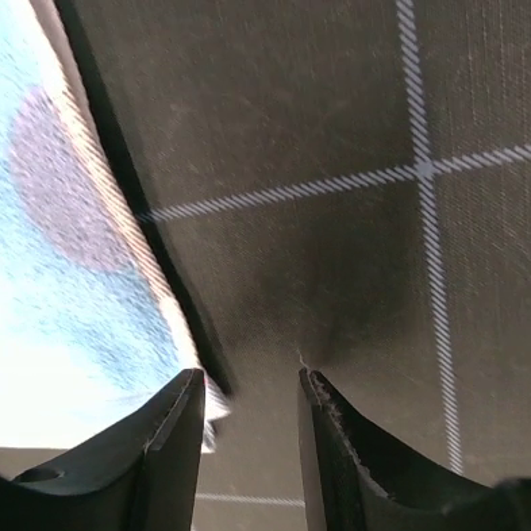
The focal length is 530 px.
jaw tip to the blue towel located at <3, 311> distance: 8.5 cm
